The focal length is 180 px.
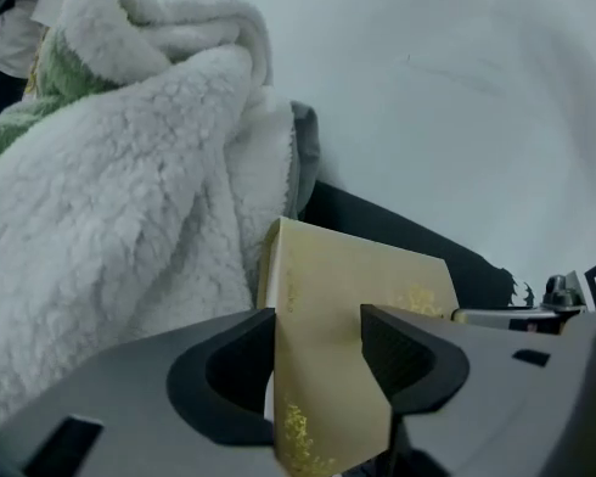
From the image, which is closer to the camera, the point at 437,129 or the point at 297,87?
the point at 437,129

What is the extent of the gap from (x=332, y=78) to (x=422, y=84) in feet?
0.692

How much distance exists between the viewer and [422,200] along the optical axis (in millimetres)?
291

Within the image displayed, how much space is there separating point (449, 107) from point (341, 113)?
23.5 cm

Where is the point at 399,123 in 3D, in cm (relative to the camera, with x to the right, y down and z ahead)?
(20.3, -22.9, 29.1)

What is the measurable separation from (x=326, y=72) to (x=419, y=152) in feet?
0.994

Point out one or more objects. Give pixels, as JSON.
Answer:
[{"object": "book", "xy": [337, 302]}]

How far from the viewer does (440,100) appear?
24.6 cm

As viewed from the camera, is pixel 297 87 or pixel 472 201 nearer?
pixel 472 201

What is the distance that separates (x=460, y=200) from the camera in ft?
0.849

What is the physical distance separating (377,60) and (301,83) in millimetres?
199

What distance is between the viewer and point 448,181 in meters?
0.265

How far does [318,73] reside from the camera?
347 millimetres

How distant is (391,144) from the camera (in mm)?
303

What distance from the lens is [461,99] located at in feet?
0.738

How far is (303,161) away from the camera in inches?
10.40

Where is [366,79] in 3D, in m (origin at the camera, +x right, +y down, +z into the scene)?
(0.150, -0.357, 0.305)
